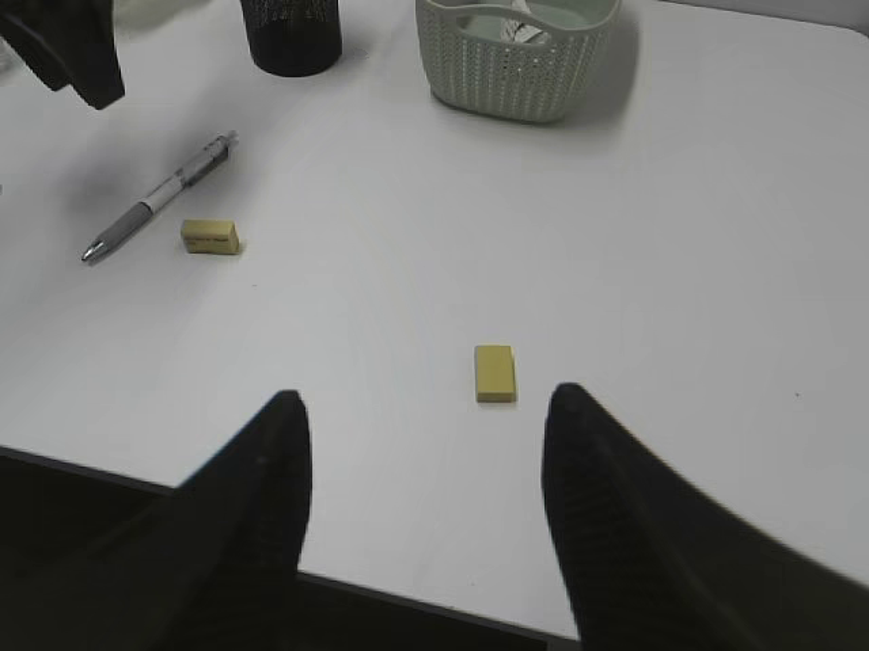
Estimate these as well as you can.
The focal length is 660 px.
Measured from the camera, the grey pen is 18.7 inches away.
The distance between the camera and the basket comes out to 19.5 inches.
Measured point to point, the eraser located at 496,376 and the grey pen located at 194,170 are 10.4 inches apart.
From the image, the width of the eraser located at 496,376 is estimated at 0.8 inches.
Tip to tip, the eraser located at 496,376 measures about 1.3 inches.
